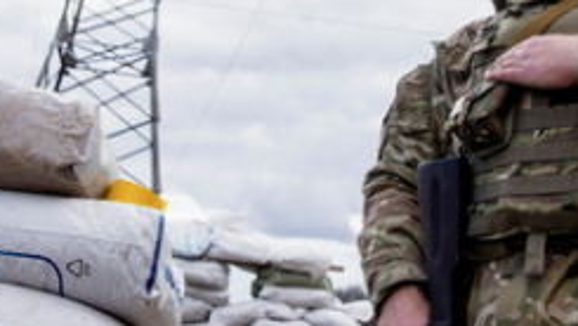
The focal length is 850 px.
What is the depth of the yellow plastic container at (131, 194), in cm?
267.6
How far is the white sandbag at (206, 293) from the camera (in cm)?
518.4
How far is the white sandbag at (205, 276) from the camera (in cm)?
517.6
